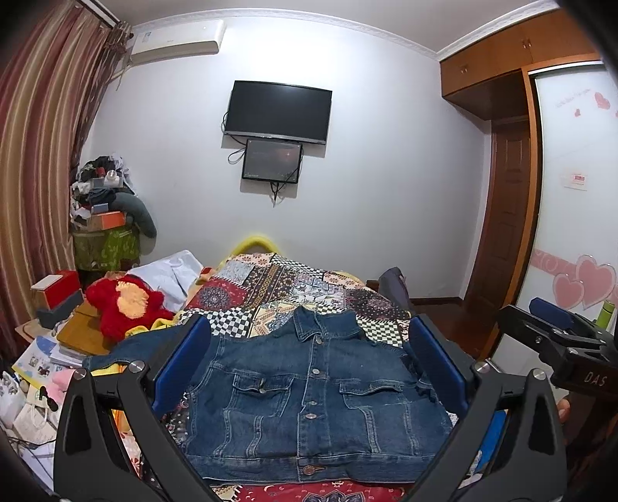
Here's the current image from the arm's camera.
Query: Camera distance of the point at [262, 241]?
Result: Approximately 5.8 feet
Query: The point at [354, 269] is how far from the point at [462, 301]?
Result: Approximately 4.5 feet
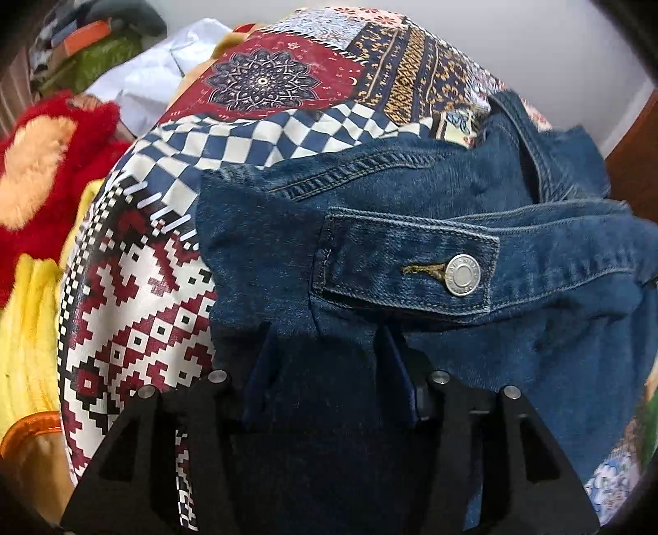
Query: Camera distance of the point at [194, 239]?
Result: Approximately 0.4 feet
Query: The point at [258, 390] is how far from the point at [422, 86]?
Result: Approximately 1.1 feet
